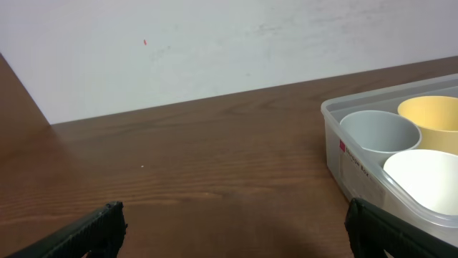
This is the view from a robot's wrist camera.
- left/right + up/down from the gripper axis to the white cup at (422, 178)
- right by 15.3 centimeters and down by 4.4 centimeters
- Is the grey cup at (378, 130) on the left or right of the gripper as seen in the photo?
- right
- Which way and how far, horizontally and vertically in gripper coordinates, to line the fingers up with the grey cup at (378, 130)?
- right by 17.4 centimeters and down by 4.8 centimeters
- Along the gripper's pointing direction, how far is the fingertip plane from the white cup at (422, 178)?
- 7.7 centimeters
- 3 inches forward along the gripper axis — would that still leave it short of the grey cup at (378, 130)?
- yep
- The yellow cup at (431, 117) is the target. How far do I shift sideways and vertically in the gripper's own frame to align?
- right by 23.7 centimeters and down by 3.5 centimeters
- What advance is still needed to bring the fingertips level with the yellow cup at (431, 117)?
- 17.9 centimeters
